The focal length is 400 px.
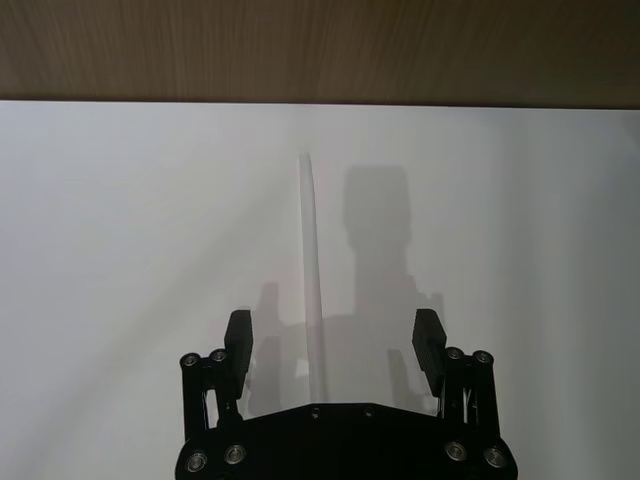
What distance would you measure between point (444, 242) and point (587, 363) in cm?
11.4

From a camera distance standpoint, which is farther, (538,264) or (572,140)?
(572,140)

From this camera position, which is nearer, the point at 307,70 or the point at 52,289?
the point at 52,289

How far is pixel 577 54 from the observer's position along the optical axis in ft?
1.38

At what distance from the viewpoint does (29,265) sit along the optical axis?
229mm

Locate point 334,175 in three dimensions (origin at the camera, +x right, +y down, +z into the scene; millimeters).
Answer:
(12, -52, 310)

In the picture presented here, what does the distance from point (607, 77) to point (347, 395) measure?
1.610ft

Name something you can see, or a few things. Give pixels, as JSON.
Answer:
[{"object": "straw", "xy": [311, 260]}]

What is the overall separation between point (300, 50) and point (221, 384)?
0.935 feet

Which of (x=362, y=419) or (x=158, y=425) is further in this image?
(x=158, y=425)

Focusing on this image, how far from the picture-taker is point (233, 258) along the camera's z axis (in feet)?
0.83

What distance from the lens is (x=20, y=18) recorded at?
0.27 m

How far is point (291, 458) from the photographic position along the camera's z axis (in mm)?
108

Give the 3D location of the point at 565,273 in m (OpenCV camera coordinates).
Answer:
(0.179, 0.023, 0.283)

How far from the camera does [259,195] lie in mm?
285

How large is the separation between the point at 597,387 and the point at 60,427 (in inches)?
11.31

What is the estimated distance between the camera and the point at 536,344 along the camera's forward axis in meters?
0.24

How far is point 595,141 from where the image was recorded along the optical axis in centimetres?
42.5
